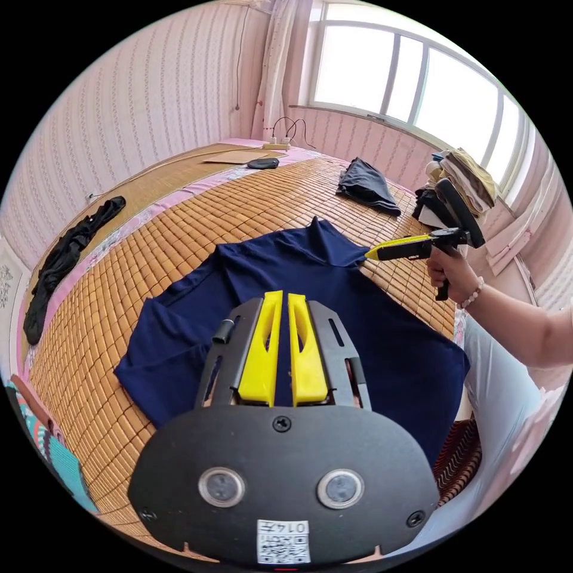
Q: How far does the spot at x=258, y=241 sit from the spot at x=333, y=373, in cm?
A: Approximately 30.8 centimeters.
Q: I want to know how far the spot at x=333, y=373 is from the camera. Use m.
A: Approximately 0.067 meters.
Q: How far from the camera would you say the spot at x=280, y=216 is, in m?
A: Approximately 0.405 meters.
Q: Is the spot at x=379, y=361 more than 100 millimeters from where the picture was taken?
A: Yes.
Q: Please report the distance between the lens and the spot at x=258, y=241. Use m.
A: Approximately 0.330 meters.
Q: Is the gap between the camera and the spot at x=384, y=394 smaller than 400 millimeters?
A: Yes.
